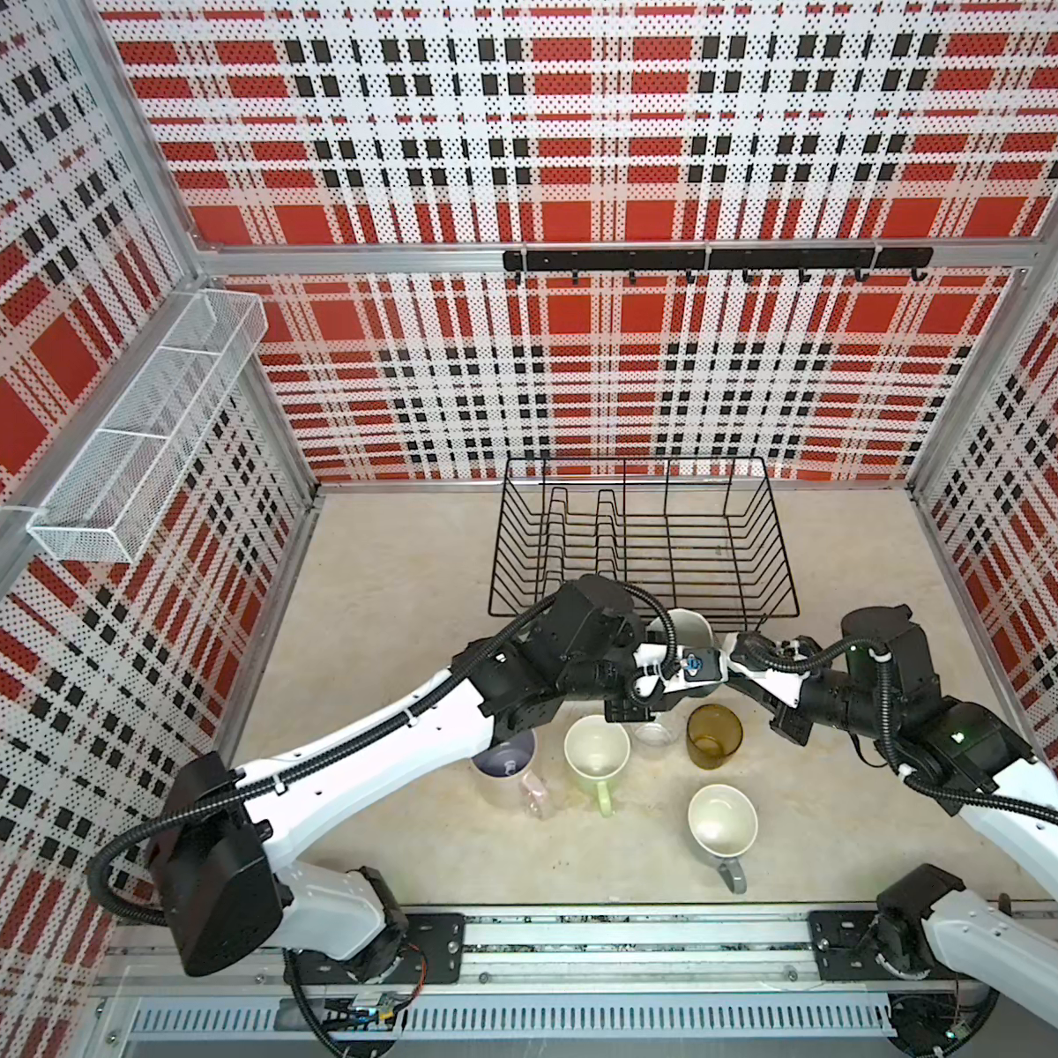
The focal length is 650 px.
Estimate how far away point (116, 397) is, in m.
0.740
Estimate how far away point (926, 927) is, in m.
0.626
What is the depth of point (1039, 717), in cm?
96.2
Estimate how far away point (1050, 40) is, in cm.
74.0
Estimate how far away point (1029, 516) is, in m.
0.978
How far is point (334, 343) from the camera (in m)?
1.045
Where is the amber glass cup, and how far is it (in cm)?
(714, 733), 90.1 cm
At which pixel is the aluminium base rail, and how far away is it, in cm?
(535, 978), 74.6 cm
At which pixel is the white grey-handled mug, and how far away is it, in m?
(723, 821), 0.851 m
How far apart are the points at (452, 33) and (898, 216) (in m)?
0.612
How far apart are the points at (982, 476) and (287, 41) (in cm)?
116.2
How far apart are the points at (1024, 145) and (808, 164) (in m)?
0.270
